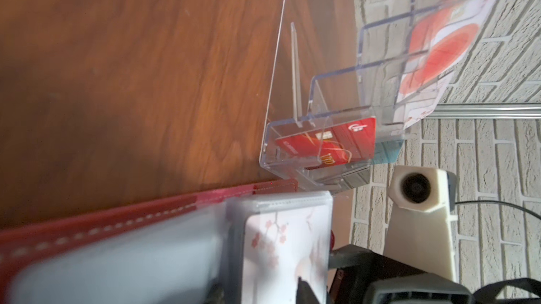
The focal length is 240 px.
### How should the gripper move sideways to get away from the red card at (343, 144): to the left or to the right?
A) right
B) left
B

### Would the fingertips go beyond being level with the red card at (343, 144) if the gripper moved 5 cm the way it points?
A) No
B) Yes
A

